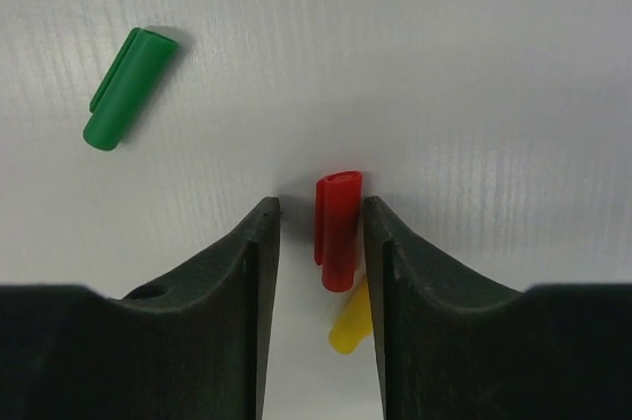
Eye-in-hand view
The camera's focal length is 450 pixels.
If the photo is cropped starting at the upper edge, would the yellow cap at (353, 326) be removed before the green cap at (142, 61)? No
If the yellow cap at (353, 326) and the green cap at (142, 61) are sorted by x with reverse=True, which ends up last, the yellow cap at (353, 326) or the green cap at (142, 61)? The green cap
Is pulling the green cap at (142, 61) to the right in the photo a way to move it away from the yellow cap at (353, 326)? No
